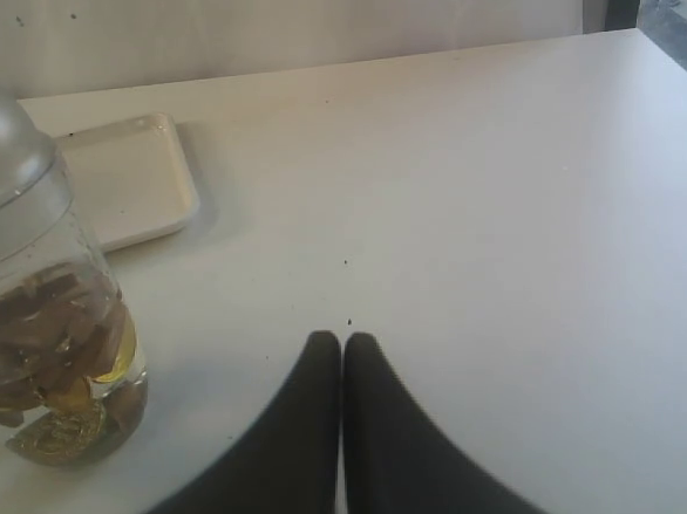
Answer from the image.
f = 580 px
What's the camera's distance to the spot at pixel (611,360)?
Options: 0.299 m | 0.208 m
0.299 m
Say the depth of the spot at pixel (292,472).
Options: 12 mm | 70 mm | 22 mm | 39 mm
70 mm
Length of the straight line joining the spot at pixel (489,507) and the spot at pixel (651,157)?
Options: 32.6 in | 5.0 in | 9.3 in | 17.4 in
17.4 in
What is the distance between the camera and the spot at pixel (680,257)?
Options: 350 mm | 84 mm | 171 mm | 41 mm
350 mm
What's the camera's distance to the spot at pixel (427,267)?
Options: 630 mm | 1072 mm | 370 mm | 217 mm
370 mm
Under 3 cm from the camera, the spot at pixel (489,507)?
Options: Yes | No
No
